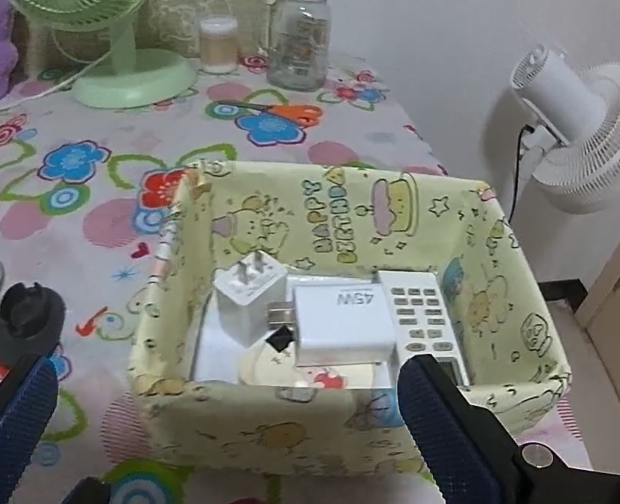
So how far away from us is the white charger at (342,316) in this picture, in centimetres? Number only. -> 26.2
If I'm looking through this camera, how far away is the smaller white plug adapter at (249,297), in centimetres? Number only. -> 25.5
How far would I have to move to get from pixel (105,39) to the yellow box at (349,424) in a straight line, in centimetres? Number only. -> 67.2
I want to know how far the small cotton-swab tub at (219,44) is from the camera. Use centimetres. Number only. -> 57.8
